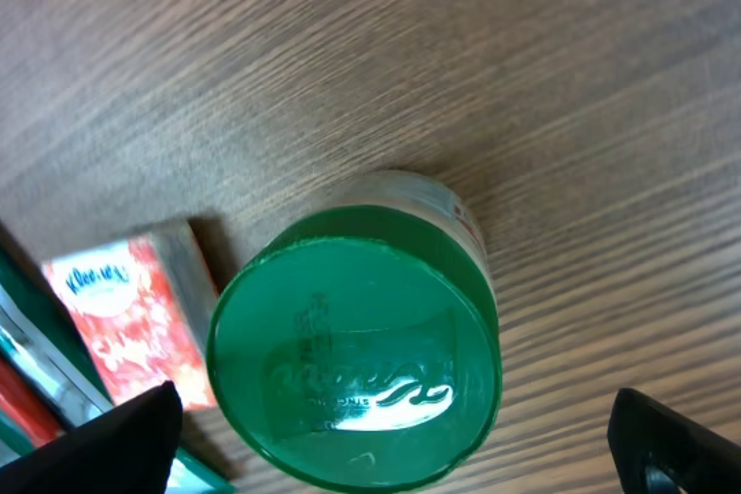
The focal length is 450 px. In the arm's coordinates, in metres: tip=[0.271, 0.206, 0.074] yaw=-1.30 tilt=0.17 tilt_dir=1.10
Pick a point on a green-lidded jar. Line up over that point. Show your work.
Green-lidded jar: at (354, 345)
Going straight down, the gripper lands at: (395, 400)
Error right in the image ≈ -0.009 m
Error up in the image ≈ 0.013 m
Image right, in the arm's axes = (cos(yaw), sin(yaw)) = (cos(-1.30), sin(-1.30)) = (0.267, -0.964)
Image up, in the arm's axes = (-sin(yaw), cos(yaw)) = (0.964, 0.267)
Move = error right * image right + error up * image up = -0.009 * (0.267, -0.964) + 0.013 * (0.964, 0.267) = (0.010, 0.012) m
New position = tip + move = (0.271, 0.206) + (0.010, 0.012) = (0.281, 0.218) m
Distance to move = sqrt(0.010^2 + 0.012^2) = 0.016 m
Lined up to begin with (within 0.02 m)? 0.016 < 0.02, so yes
